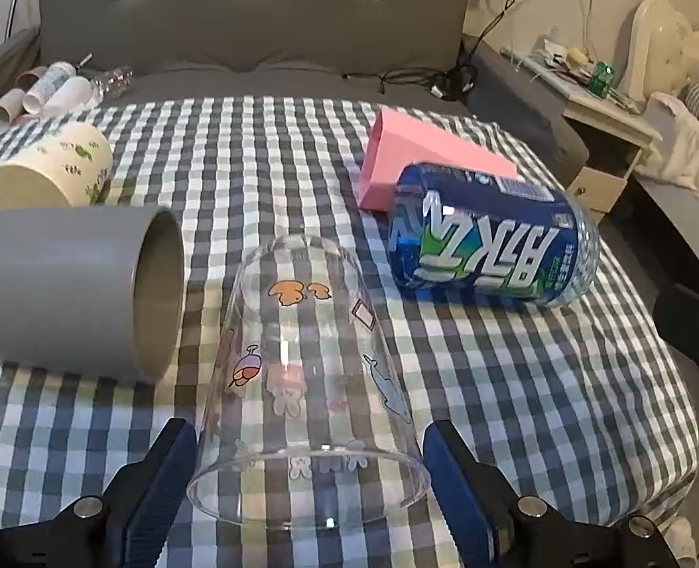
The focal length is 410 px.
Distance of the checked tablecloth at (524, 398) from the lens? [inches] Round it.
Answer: 8
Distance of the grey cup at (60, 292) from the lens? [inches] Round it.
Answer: 5
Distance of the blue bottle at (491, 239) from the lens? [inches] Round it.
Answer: 7
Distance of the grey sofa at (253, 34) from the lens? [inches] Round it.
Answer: 35
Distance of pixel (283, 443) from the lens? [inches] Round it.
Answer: 3
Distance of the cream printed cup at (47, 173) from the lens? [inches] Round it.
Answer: 6
